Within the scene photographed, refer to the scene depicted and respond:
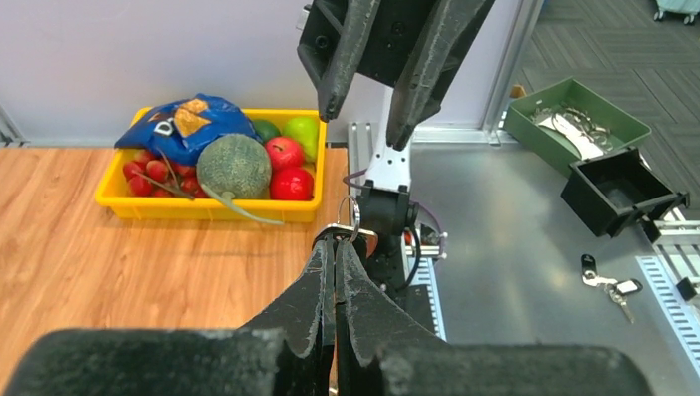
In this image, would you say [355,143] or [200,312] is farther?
[355,143]

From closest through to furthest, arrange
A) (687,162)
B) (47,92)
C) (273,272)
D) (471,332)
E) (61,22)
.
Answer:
(471,332), (273,272), (61,22), (47,92), (687,162)

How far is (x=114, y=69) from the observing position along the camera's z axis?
0.796 m

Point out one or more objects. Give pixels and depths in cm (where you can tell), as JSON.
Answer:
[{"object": "green tray", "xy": [576, 101], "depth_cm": 94.7}, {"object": "thin metal ring", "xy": [352, 218]}, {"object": "black box", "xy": [621, 191], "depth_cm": 80.4}]

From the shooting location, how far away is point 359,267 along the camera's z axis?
12.1 centimetres

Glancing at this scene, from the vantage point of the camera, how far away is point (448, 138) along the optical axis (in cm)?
89.7

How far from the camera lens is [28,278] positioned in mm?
654

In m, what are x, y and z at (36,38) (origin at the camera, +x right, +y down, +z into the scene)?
(-0.558, -0.284, 0.746)

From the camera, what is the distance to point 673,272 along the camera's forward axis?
699mm

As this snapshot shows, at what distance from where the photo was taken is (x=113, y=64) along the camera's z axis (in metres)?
0.789

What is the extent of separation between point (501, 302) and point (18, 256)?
76.9cm

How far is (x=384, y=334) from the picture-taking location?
0.077 meters

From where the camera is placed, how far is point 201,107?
0.764 metres

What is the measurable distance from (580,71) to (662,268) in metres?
2.248

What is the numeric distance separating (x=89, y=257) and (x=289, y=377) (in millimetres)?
769

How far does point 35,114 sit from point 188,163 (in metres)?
0.419

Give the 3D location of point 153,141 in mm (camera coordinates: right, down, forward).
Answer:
(-336, -97, 726)

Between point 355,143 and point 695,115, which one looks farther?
point 695,115
